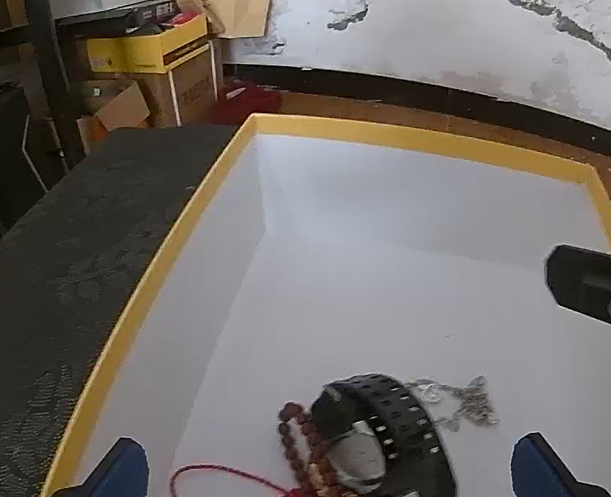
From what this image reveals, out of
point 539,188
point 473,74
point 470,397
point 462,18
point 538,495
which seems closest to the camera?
point 538,495

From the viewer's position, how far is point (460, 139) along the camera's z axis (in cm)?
27.6

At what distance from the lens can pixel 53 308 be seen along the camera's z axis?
12.41 inches

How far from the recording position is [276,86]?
1639mm

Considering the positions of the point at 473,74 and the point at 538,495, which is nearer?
the point at 538,495

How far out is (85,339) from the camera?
0.294 metres

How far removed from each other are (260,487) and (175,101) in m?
1.221

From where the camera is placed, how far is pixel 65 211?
0.406 metres

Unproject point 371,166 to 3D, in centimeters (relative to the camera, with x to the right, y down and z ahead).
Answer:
(4.5, -5.7, 30.5)

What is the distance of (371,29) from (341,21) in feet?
0.347

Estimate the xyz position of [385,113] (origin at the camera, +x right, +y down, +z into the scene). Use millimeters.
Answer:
(272, -475, 1512)

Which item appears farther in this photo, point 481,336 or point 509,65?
point 509,65

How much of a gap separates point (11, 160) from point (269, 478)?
93.3 cm

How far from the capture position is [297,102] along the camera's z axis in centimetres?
157.6

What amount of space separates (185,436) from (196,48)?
3.991ft

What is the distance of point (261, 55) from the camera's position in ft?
5.178

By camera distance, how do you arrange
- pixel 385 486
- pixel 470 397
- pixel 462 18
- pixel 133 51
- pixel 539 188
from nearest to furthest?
pixel 385 486 < pixel 470 397 < pixel 539 188 < pixel 133 51 < pixel 462 18

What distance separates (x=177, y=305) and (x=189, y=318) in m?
0.019

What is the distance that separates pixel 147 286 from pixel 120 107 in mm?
1010

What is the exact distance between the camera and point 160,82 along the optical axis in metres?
1.148

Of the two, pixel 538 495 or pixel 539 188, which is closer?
pixel 538 495

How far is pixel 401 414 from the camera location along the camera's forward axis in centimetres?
17.9

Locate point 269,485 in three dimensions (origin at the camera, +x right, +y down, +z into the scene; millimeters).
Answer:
(-20, 126, 217)
